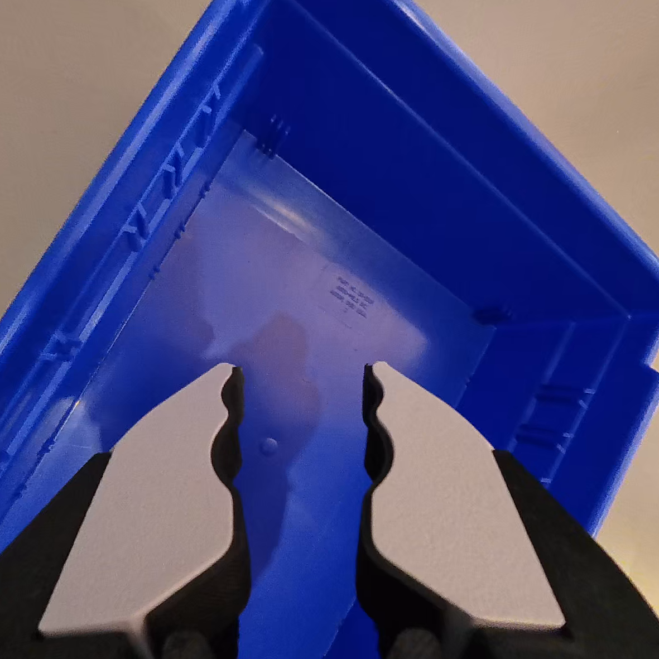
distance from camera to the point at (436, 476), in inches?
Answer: 3.4
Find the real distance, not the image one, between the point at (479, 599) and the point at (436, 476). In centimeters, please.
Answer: 2.6
